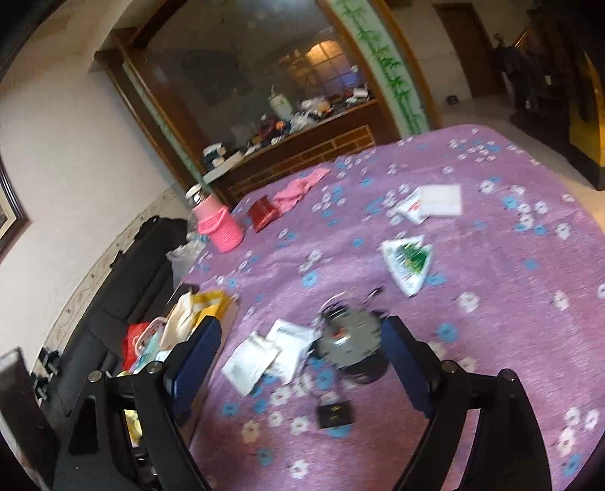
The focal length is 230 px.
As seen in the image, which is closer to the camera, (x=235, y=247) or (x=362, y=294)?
(x=362, y=294)

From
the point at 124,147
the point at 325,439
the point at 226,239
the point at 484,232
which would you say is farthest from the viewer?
the point at 124,147

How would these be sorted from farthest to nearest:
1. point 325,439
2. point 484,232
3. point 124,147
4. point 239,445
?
point 124,147 > point 484,232 > point 239,445 > point 325,439

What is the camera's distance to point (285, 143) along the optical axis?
1.16 meters

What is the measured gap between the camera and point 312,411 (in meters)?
0.19

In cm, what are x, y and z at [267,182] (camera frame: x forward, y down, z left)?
(136.1, -43.7, 20.8)

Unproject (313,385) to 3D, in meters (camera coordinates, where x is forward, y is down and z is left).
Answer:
(0.217, 0.139, -0.012)

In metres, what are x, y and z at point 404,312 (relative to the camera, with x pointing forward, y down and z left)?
(0.230, 0.063, -0.111)

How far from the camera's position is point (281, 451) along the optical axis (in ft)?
0.55

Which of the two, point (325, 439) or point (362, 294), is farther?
point (362, 294)

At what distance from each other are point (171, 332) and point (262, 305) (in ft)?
0.54

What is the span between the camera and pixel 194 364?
0.08 m

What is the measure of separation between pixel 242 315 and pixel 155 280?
1.13 meters

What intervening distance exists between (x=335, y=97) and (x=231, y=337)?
1.28m

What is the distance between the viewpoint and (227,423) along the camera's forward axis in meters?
0.21

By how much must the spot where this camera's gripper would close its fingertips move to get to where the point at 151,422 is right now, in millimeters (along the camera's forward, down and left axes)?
(-87, 11, 44)

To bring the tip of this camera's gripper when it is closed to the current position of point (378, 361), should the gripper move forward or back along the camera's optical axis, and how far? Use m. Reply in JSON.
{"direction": "forward", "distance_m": 0.045}

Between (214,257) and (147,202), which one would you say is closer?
(214,257)

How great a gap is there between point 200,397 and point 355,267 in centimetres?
28.7

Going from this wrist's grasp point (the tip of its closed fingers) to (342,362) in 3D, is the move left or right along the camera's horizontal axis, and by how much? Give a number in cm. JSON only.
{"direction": "right", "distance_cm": 3.2}

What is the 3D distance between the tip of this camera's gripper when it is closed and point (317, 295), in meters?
0.19

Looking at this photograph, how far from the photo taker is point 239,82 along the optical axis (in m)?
1.13

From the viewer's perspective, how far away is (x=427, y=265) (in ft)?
0.79

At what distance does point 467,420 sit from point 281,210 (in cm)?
55.6

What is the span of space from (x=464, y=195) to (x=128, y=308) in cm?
146.4

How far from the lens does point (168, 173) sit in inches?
66.55

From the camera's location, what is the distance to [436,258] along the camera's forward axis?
0.835ft
